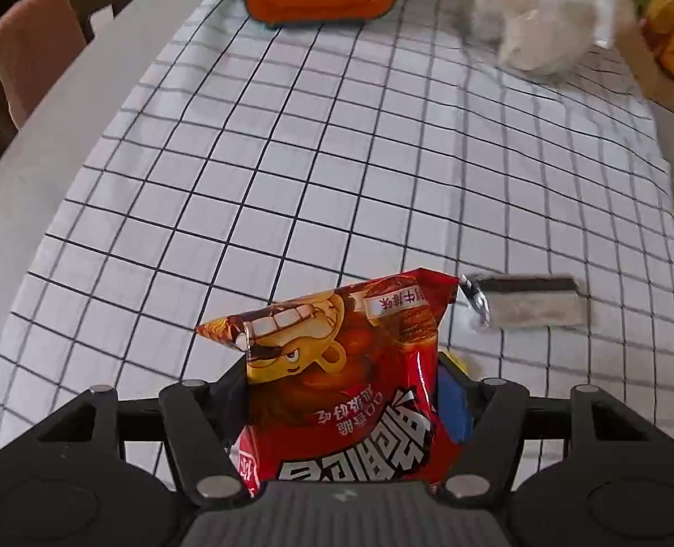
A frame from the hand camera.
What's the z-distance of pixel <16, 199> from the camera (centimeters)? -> It's roughly 32 centimeters from the lens.
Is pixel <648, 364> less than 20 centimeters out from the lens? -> nope
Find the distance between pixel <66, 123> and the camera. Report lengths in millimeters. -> Approximately 365 millimeters.
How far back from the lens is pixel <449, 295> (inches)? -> That's 6 inches.
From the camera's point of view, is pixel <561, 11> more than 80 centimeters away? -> nope
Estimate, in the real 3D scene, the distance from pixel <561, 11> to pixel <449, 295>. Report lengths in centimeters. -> Estimated: 44 centimeters.
